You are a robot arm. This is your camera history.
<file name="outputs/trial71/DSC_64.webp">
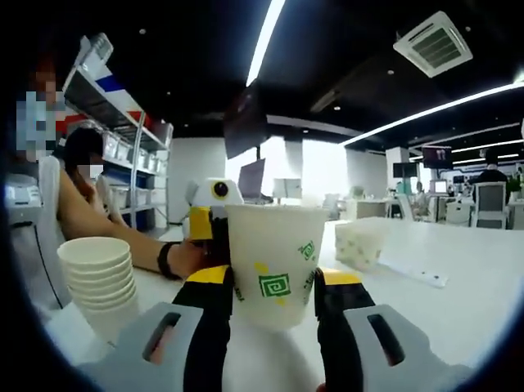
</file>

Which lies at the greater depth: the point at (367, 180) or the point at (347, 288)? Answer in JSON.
{"value": "point at (367, 180)"}

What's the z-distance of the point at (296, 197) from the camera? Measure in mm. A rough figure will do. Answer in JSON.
{"value_mm": 4884}

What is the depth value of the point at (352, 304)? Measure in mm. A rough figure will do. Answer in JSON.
{"value_mm": 65}

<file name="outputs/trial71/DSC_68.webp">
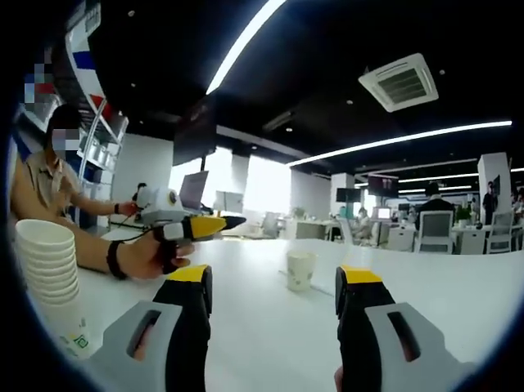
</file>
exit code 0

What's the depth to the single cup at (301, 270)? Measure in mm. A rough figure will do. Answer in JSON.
{"value_mm": 321}

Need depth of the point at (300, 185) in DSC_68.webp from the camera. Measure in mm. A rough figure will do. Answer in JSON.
{"value_mm": 6436}

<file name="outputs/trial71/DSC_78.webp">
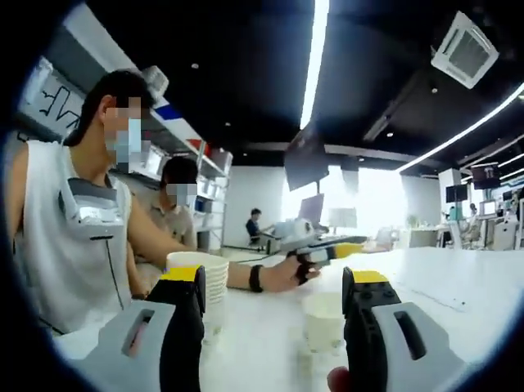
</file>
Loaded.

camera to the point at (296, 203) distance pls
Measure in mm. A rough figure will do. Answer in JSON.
{"value_mm": 4884}

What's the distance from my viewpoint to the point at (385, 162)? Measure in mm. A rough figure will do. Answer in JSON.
{"value_mm": 4713}

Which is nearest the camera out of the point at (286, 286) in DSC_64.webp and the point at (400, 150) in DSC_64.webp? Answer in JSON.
{"value": "point at (286, 286) in DSC_64.webp"}

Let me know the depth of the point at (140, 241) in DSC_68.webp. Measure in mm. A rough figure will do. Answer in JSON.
{"value_mm": 223}

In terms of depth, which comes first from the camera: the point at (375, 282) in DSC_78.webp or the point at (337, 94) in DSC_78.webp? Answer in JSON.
{"value": "point at (375, 282) in DSC_78.webp"}

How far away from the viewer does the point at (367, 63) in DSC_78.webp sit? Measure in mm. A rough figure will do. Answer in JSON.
{"value_mm": 1636}

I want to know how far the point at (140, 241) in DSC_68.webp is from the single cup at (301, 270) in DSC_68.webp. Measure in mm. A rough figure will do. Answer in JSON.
{"value_mm": 308}

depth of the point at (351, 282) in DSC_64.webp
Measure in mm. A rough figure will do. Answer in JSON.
{"value_mm": 84}

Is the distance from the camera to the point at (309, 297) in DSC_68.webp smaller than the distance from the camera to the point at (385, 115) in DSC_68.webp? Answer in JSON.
{"value": true}

